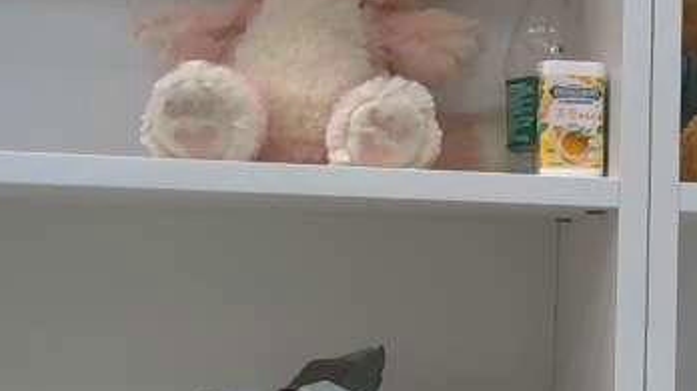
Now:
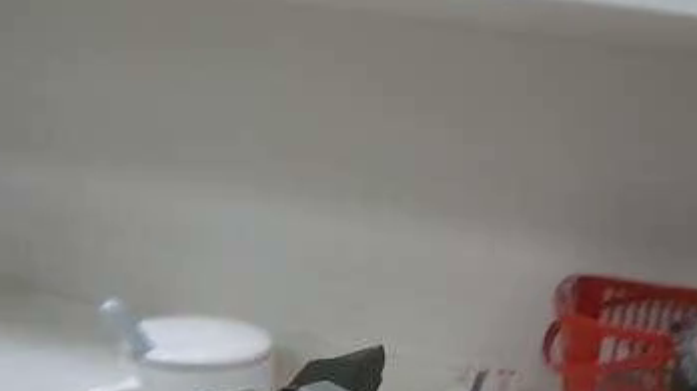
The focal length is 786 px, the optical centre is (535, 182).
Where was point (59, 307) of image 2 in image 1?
out of view
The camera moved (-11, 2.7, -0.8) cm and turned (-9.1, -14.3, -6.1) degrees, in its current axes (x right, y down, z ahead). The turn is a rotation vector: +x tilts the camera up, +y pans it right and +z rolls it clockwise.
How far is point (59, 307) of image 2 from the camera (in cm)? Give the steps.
In image 1: out of view, so can't triangulate
Depth by eye ≈ 76.5 cm
